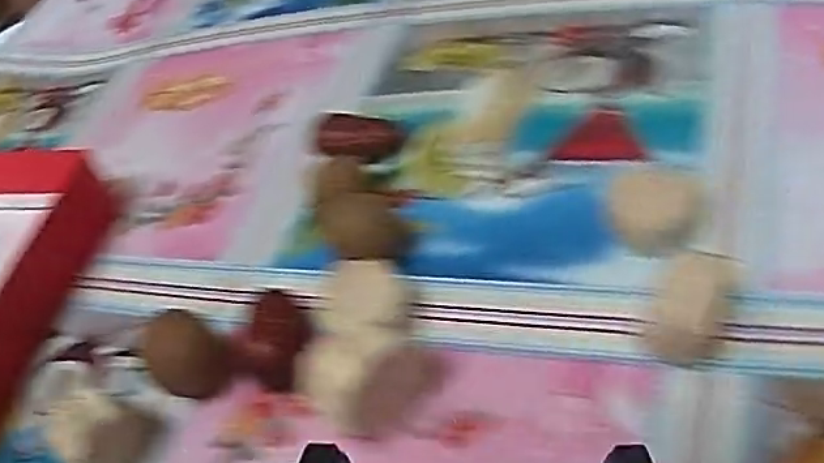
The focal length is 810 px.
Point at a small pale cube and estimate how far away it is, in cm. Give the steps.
Pixel: (691, 301)
Edges: (672, 361), (708, 253)
Size in the image = sqrt((708 - 672)^2 + (361 - 253)^2) = 114 px
Actual size: about 2.5 cm
Distance from the camera = focal length * actual size / size in the image = 810 * 2.5 / 114 = 17.8 cm
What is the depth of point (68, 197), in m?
0.262
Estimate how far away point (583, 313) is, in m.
0.199
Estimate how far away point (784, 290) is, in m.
0.186
